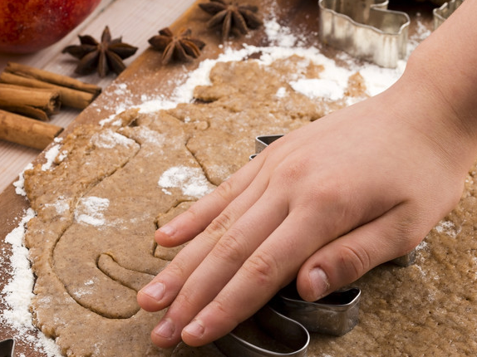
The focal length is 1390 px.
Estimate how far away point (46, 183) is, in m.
0.565
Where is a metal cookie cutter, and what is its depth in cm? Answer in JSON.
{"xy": [291, 321], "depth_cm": 50.4}
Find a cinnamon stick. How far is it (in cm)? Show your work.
Pixel: (51, 77)
Endpoints: (6, 66), (100, 90)
Apparent size = sqrt((100 - 6)^2 + (90 - 66)^2) = 97 px
Real size: about 4.4 cm
Depth = focal length * real size / apparent size = 1390 * 4.4 / 97 = 63.1 cm
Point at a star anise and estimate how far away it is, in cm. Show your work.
Pixel: (100, 54)
Endpoints: (63, 51), (136, 51)
Apparent size = 136 - 63 = 73 px
Real size: about 3.3 cm
Depth = focal length * real size / apparent size = 1390 * 3.3 / 73 = 62.8 cm
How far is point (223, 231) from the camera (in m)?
0.519
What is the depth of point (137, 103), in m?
0.601
